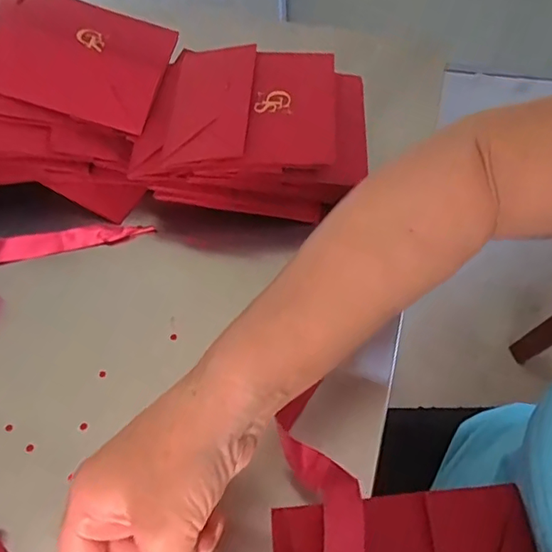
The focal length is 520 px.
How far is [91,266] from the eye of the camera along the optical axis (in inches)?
16.41

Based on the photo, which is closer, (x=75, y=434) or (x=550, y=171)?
(x=550, y=171)

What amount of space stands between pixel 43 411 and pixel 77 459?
0.147 ft

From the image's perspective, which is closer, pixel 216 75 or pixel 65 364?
pixel 65 364

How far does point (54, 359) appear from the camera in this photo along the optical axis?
377mm

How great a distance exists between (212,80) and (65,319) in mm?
234

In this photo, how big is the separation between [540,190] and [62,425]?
32.7 centimetres

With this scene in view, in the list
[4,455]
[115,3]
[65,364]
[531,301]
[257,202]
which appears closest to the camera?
[4,455]

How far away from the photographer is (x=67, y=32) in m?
0.469

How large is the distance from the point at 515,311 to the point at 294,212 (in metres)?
1.057

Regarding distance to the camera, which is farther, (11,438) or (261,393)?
(11,438)

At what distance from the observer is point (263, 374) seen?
247 millimetres

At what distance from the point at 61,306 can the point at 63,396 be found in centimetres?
7.1

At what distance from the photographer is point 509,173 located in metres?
0.272

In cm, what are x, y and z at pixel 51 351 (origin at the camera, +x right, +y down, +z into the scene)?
(-16.5, 5.5, 38.0)

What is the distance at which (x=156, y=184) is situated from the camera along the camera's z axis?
42.6cm

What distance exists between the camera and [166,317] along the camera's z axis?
395 millimetres

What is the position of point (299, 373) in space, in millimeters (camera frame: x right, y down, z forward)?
(12, 50, 265)

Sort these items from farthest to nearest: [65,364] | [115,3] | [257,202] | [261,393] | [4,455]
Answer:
[115,3] > [257,202] > [65,364] > [4,455] > [261,393]

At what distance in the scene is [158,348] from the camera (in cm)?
38.0

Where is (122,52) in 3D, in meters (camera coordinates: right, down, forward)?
(-0.141, -0.205, 0.468)

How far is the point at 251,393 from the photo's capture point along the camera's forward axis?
9.60 inches

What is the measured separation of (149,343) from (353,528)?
20.5 centimetres
